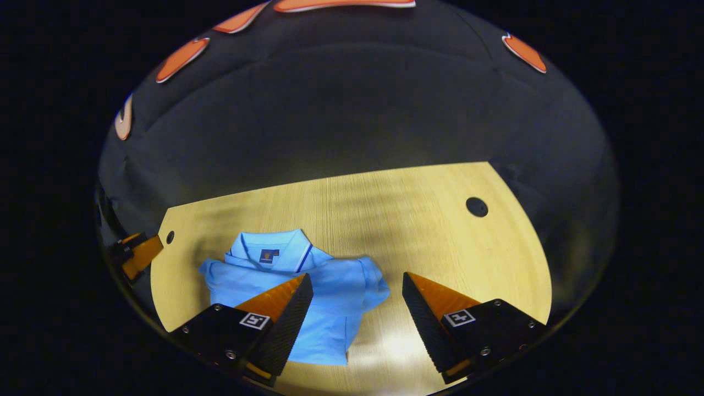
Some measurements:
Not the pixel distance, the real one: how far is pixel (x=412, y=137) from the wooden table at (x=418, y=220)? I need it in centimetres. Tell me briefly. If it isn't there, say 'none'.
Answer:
The estimated distance from the wooden table at (x=418, y=220) to pixel (x=412, y=137) is 17.4 centimeters.
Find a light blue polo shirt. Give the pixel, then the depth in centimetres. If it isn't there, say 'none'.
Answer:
(x=324, y=297), 22.1 centimeters
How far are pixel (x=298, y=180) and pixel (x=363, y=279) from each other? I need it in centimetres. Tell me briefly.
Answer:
From pixel (x=298, y=180) to pixel (x=363, y=279) it is 28.4 centimeters.
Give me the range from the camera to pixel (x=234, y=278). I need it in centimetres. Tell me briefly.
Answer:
In this image, the depth of pixel (x=234, y=278) is roughly 24.5 centimeters.
